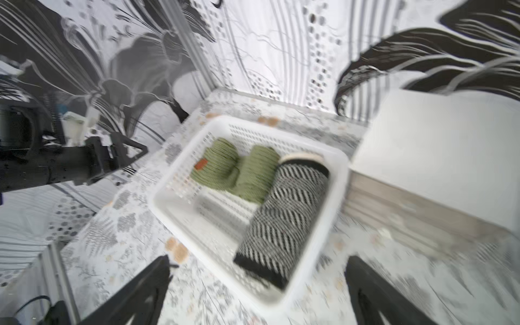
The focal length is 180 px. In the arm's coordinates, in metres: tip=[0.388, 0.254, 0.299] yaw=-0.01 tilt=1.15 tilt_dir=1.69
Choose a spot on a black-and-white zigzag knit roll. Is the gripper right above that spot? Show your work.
Black-and-white zigzag knit roll: at (271, 246)
Going straight down, the gripper lands at: (297, 295)
Offset right in the image ≈ -0.030 m
Offset up in the image ≈ 0.055 m
Image right, in the arm's axes = (cos(yaw), sin(yaw)) = (cos(-0.01), sin(-0.01)) = (1.000, -0.010)
Image up, in the arm's axes = (-sin(yaw), cos(yaw)) = (0.010, 1.000)
Move = offset right * image right + offset up * image up = -0.030 * (1.000, -0.010) + 0.055 * (0.010, 1.000) = (-0.029, 0.055) m
Goal = tip + move = (0.388, 0.254) + (-0.029, 0.055) = (0.359, 0.309) m
Distance to move = sqrt((-0.029)^2 + 0.055^2) = 0.062 m
Lined up (within 0.02 m)? 0.062 >= 0.02, so no
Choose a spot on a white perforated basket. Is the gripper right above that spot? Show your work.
White perforated basket: at (206, 215)
Going straight down, the gripper lands at: (297, 295)
Offset right in the image ≈ -0.217 m
Offset up in the image ≈ 0.164 m
Image right, in the arm's axes = (cos(yaw), sin(yaw)) = (cos(-0.01), sin(-0.01)) = (1.000, -0.010)
Image up, in the arm's axes = (-sin(yaw), cos(yaw)) = (0.010, 1.000)
Move = offset right * image right + offset up * image up = -0.217 * (1.000, -0.010) + 0.164 * (0.010, 1.000) = (-0.215, 0.166) m
Goal = tip + move = (0.388, 0.254) + (-0.215, 0.166) = (0.173, 0.420) m
Distance to move = sqrt((-0.215)^2 + 0.166^2) = 0.272 m
Lined up (within 0.02 m)? 0.272 >= 0.02, so no
